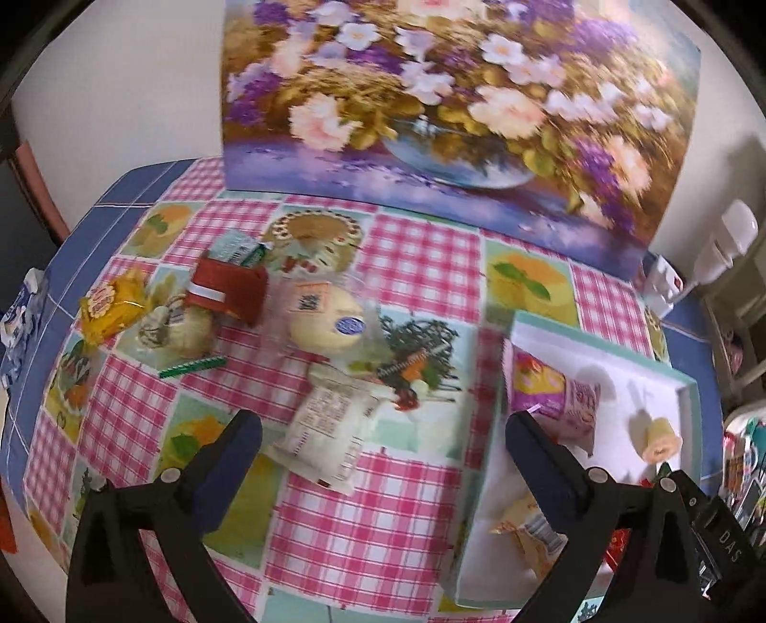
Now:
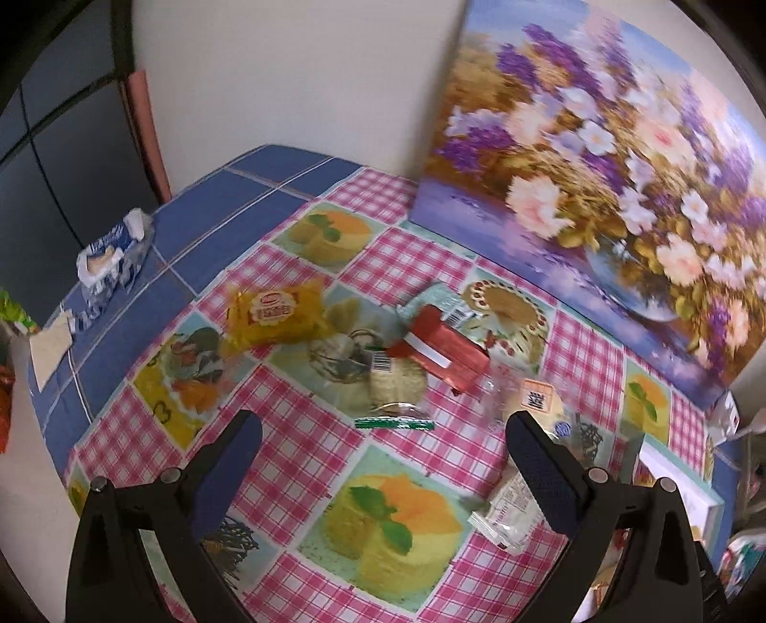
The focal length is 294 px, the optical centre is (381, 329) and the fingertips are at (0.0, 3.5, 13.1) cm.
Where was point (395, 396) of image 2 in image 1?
[184, 341]
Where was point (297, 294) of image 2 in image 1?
[115, 283]
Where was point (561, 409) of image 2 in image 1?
[348, 305]
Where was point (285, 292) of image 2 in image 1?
[108, 285]
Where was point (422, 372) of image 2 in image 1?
[210, 313]
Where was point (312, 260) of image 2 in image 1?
[145, 255]
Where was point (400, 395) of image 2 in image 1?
[187, 339]
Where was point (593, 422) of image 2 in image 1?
[437, 317]
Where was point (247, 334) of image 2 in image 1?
[93, 331]
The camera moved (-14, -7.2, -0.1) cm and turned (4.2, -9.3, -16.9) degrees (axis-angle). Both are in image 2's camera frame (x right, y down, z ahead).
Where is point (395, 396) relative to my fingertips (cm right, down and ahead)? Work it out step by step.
Match in image 1: (184, 341)
Lens distortion: too large to triangulate
Depth by eye ~ 23.3 cm
Right of the camera = (x - centre x) * depth / focal length = (395 - 381) * 23.3 / 294 = 1.1 cm
Down from the camera = (y - centre y) * depth / focal length = (396 - 329) * 23.3 / 294 = 5.3 cm
From the fingertips = (right, down, depth) - fingertips = (1.1, 5.3, 23.3) - (0.0, 3.5, 13.1) = (1.1, 1.8, 10.2) cm
Would the fingertips close on that exact spot? no
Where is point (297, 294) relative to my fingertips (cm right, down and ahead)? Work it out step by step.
Match in image 1: (115, 283)
Lens distortion: too large to triangulate
Depth by eye ~ 25.4 cm
Right of the camera ~ -7.5 cm
Down from the camera ~ -3.1 cm
From the fingertips = (right, down, depth) - fingertips = (-7.5, -3.1, 25.4) - (0.0, 3.5, 13.1) = (-7.5, -6.6, 12.3) cm
Would the fingertips close on that exact spot? no
